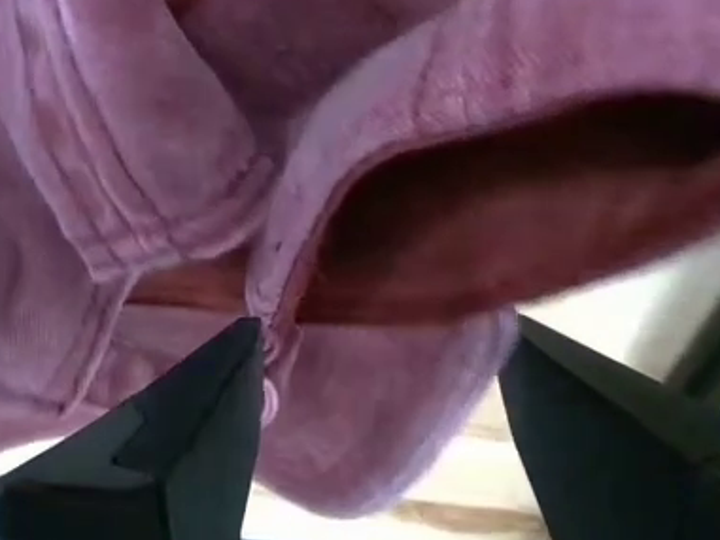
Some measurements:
Quick one: the spot at pixel 582,529 or the spot at pixel 129,221, which is farther out from the camera? Reply in plain English.
=> The spot at pixel 129,221, I'd say.
Could you tell me how far apart the spot at pixel 567,46 and the spot at pixel 59,369 really are? Measure in centimetres. Reply in plain English.
=> That's roughly 11.7cm.
Give the 3D distance separating the spot at pixel 582,529 and the spot at pixel 110,482. Measure in centimetres. Reply in plain English.
=> approx 6.1cm
Looking at this photo, is the spot at pixel 195,53 or the spot at pixel 110,482 farther from where the picture was taken? Reply in plain English.
=> The farther one is the spot at pixel 195,53.
Is the spot at pixel 59,369 or is the spot at pixel 567,46 the farther one from the camera? Reply in plain English.
=> Probably the spot at pixel 59,369.
Let me know the depth of the spot at pixel 36,274. Measure in centimetres. Reply in plain English.
=> The spot at pixel 36,274 sits about 12.6cm away.
Any idea how far the spot at pixel 36,274 is from the spot at pixel 195,53? Measure in centimetres. Reply in plain English.
=> I get 6.1cm.
